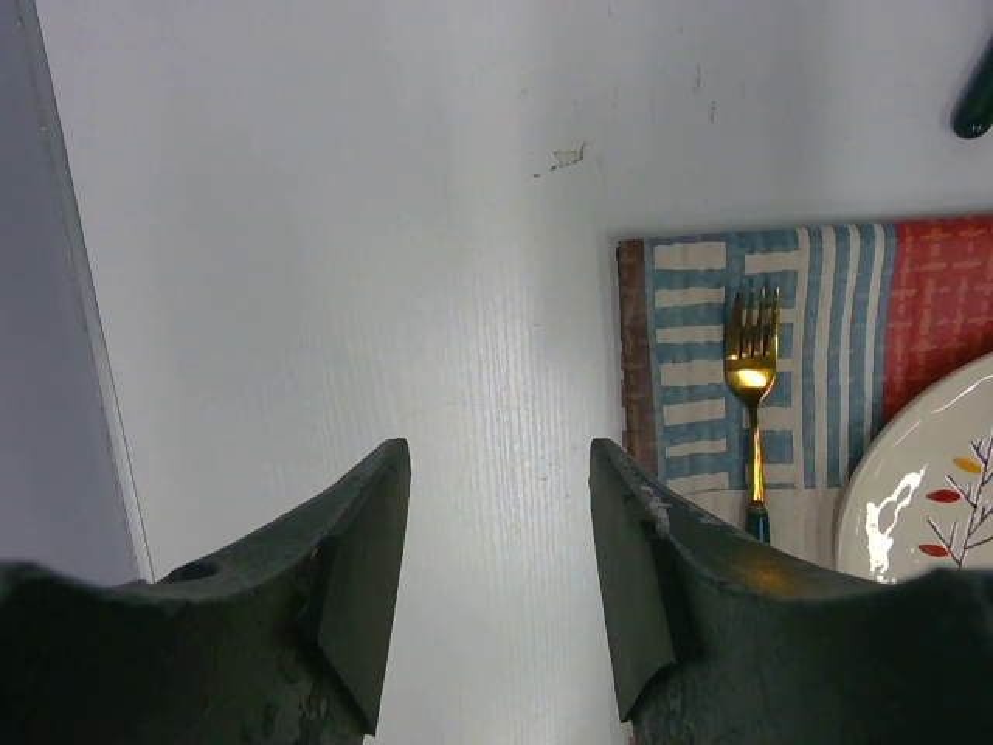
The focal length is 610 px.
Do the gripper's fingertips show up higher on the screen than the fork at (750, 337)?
No.
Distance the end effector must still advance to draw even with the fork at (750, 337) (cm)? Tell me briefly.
Approximately 11.2 cm.
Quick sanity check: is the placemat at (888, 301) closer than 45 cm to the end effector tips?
Yes
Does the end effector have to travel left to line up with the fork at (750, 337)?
No
